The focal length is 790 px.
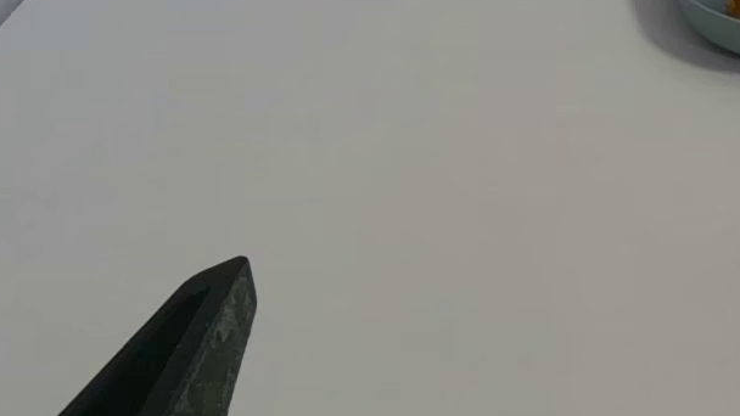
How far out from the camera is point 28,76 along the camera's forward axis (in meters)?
0.385

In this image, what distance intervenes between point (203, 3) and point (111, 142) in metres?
0.125

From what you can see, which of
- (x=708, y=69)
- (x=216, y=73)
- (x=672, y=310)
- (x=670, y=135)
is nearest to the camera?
(x=672, y=310)

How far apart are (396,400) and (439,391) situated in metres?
0.012

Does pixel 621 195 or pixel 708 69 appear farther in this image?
pixel 708 69

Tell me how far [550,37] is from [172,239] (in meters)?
0.194

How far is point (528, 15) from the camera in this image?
1.252 feet

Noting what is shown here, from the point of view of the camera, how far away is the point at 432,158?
299 millimetres

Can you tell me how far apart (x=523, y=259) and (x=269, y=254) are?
0.276 feet

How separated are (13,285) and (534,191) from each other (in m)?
0.176

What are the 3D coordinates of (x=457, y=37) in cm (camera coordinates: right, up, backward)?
(4.2, 7.9, -37.3)

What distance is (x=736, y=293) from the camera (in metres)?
0.225

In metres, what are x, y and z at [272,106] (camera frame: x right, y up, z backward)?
(-0.039, 0.041, -0.342)

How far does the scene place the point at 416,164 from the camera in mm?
297

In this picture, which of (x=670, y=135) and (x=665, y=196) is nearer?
(x=665, y=196)

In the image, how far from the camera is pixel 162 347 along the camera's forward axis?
0.335 ft

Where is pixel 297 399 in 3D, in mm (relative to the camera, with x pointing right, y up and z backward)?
(-20, -53, -218)

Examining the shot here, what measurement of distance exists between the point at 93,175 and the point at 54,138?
0.123ft

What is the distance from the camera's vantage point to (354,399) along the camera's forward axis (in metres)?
0.215

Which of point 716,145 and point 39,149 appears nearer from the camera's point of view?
point 716,145

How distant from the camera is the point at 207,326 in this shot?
0.346 ft

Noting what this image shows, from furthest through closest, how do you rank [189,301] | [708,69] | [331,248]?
[708,69]
[331,248]
[189,301]

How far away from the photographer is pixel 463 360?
220 mm
